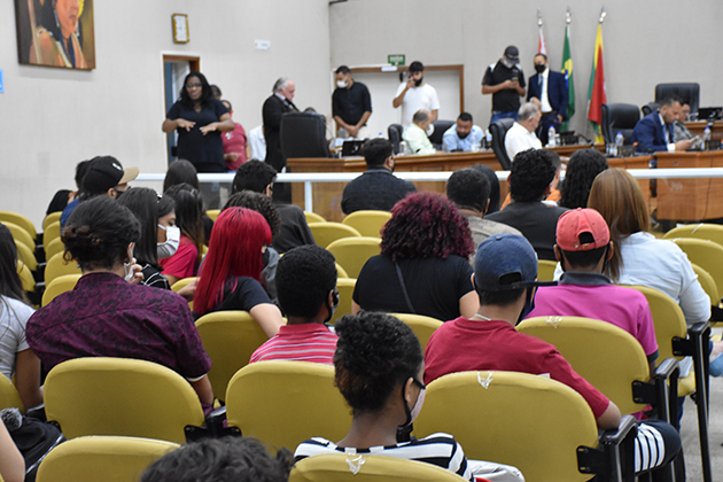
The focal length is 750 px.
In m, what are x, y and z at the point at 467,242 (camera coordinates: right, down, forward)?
(0.37, 0.01, 2.59)

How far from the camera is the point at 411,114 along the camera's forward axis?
1012 cm

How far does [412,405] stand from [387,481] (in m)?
0.30

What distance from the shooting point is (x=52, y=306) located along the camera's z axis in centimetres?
203

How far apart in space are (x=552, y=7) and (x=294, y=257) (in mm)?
10563

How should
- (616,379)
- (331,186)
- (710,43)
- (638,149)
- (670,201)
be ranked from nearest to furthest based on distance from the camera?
(616,379)
(670,201)
(331,186)
(638,149)
(710,43)

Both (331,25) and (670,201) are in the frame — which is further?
(331,25)

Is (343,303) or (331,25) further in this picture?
(331,25)

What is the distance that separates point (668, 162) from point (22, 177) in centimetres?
624

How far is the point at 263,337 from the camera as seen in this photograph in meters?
2.33

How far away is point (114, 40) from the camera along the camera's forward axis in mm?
8688

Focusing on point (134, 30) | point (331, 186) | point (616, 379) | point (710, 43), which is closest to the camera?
point (616, 379)

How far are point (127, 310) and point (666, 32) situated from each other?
36.0 ft

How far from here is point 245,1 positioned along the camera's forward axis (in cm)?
1046

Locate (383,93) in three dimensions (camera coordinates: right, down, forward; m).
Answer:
(0.37, -2.42, 12.34)

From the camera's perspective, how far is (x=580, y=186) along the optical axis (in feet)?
11.3

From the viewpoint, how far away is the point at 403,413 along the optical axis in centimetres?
145

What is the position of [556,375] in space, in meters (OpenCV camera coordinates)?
(0.44, 0.31, 1.70)

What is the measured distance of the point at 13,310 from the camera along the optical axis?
6.88ft

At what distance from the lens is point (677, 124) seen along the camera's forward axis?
7.75m

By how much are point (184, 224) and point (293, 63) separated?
27.7ft

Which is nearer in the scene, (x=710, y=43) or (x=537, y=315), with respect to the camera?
(x=537, y=315)

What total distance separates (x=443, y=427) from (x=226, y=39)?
937 centimetres
